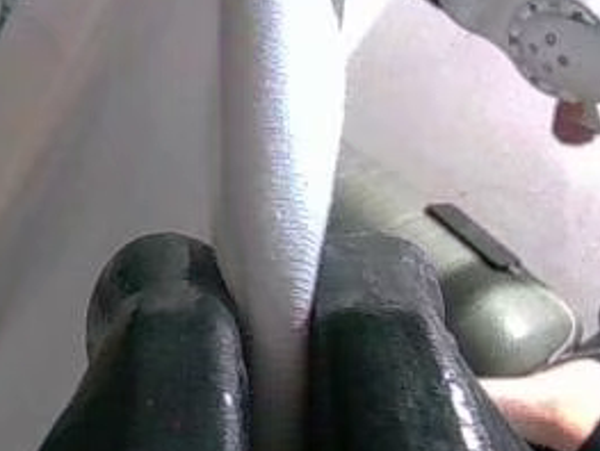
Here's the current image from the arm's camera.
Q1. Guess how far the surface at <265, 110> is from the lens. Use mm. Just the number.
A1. 85

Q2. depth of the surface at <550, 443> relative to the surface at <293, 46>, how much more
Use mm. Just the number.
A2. 1000

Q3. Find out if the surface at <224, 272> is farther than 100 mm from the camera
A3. No.

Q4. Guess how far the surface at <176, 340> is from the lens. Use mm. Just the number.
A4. 67

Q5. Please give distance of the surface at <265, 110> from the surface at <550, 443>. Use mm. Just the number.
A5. 1078

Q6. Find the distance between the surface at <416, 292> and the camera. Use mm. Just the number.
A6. 78

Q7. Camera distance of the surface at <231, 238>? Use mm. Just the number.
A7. 80

